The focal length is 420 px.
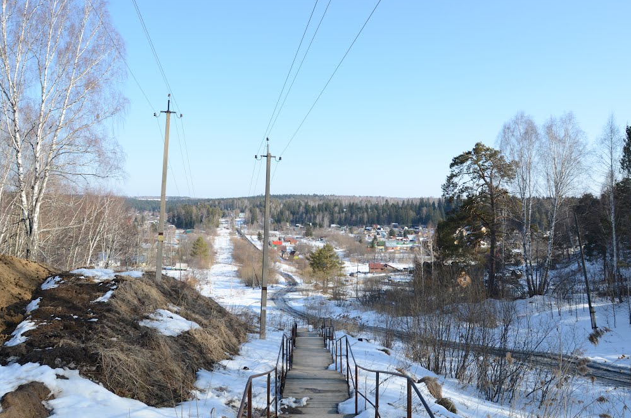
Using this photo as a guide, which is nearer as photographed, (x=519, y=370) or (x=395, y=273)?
(x=519, y=370)

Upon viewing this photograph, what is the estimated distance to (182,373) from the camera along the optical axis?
25.1ft

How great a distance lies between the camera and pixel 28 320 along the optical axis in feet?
26.0

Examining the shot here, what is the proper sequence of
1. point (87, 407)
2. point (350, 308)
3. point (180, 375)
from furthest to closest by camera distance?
point (350, 308)
point (180, 375)
point (87, 407)

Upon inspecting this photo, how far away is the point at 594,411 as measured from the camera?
1119 centimetres

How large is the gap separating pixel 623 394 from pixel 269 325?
16188 millimetres

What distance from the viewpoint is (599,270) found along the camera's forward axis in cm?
3916

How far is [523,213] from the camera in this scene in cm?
2868

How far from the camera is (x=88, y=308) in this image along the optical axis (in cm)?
923

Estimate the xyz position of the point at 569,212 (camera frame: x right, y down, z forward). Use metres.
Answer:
(20.34, 0.28, 33.44)

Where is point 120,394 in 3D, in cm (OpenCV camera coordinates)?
(-304, 289, 649)

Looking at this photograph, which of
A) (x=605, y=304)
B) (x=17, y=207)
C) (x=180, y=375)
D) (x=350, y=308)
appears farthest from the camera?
(x=350, y=308)

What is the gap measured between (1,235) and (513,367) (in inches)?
807

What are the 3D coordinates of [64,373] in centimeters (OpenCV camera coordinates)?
(-384, 252, 636)

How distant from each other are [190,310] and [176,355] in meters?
4.85

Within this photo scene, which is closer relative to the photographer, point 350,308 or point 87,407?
point 87,407

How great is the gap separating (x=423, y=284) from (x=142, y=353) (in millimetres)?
12428

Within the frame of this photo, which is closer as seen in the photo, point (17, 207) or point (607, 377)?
point (607, 377)

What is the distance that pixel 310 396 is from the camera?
807 centimetres

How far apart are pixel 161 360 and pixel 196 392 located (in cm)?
92

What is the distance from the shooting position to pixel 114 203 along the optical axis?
118 feet

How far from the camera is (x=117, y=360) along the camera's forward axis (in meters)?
6.90

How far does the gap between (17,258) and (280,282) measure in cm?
6194
